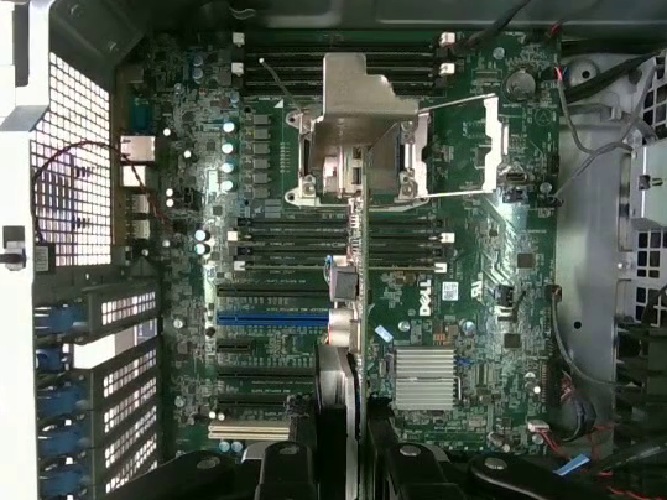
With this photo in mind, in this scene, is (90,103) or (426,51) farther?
(426,51)

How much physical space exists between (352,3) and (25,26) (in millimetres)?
193

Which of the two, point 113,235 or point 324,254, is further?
point 324,254

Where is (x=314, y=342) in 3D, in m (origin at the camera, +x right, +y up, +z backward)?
(-0.014, -0.067, -0.351)

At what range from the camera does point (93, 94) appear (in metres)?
0.291

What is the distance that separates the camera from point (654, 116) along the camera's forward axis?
13.77 inches

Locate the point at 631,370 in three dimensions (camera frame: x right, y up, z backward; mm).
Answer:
(181, -74, -298)

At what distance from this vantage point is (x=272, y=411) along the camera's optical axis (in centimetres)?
35.1

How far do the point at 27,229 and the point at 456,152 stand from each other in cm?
27.2

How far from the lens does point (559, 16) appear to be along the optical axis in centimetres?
33.7

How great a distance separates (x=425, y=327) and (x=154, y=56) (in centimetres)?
27.7

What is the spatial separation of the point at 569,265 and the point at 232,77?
282 millimetres

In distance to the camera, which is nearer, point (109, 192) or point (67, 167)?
point (67, 167)

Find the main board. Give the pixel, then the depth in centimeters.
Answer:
(452, 291), 35.3 centimeters

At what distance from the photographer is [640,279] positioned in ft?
1.173

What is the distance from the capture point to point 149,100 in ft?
1.147

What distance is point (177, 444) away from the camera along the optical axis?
1.151 ft

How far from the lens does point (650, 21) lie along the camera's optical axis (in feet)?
1.122
